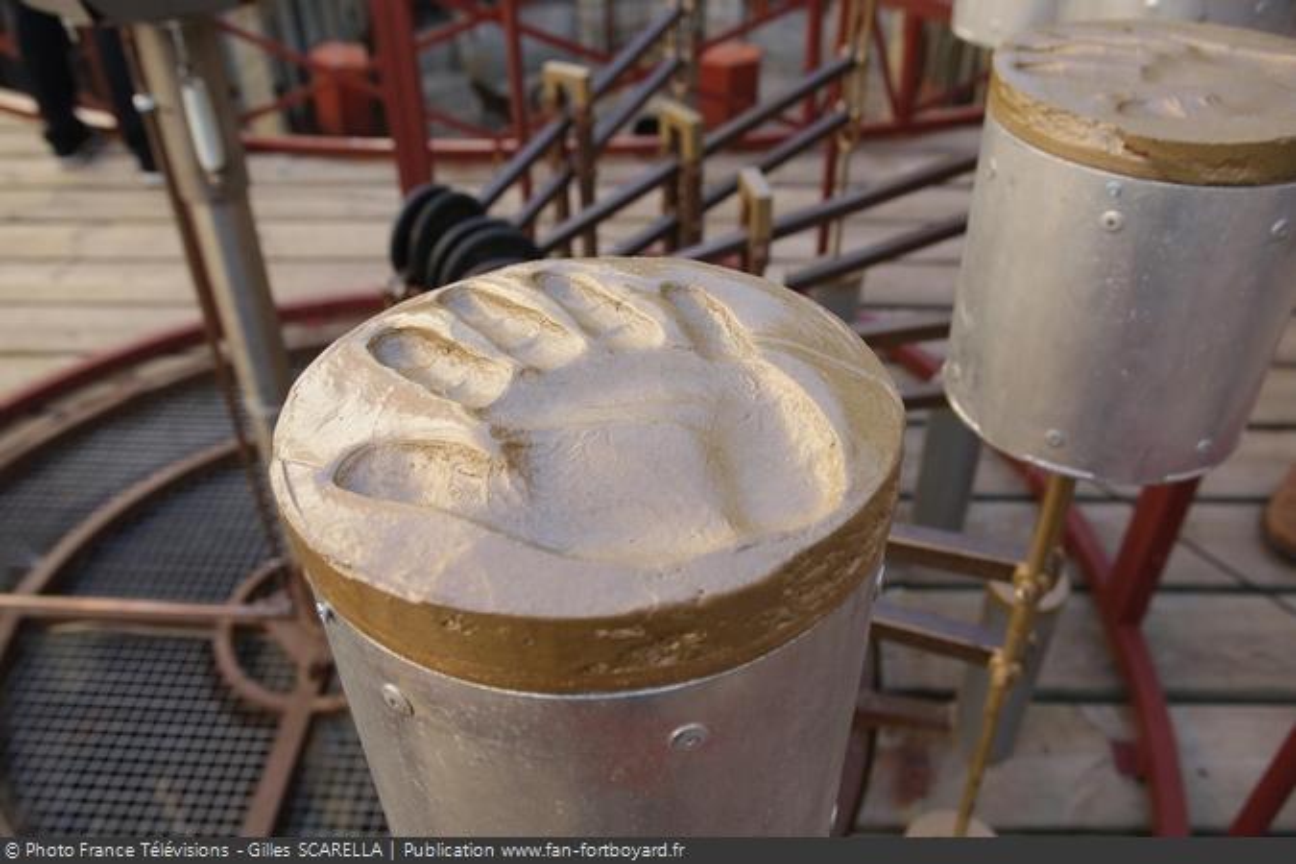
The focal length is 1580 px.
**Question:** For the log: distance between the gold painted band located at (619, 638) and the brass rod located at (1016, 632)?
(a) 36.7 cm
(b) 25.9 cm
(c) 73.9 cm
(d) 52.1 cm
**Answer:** d

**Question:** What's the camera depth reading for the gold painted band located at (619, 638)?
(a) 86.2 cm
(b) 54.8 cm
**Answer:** b

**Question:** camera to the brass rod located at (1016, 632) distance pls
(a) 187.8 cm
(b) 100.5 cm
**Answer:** b

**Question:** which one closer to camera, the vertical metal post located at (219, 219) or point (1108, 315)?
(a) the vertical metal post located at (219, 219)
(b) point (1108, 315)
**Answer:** b

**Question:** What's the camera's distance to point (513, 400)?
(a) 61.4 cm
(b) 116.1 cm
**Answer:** a

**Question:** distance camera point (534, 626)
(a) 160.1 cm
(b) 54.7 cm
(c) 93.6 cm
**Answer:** b

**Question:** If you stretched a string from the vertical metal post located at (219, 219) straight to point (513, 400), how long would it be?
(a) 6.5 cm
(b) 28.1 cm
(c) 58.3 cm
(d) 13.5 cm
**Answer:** c

